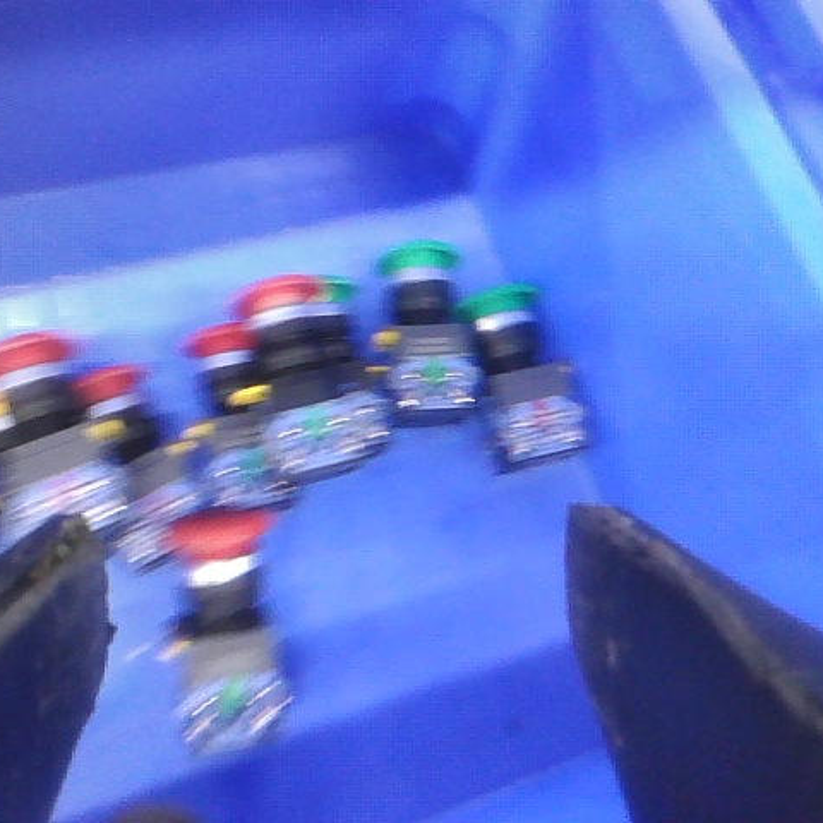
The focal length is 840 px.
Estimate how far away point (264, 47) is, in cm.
34.1
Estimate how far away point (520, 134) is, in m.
0.363
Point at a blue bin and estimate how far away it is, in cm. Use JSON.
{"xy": [7, 167], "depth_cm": 35.9}
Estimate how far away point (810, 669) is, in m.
0.070
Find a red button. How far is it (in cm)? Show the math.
Position in the image: (208, 535)
Opposite edges: (170, 537), (262, 534)
Apparent size = √((262 - 170)² + (537 - 534)²) = 92 px
Real size ≈ 3.2 cm
Distance from the camera = focal length × real size / apparent size = 840 × 3.2 / 92 = 29.2 cm
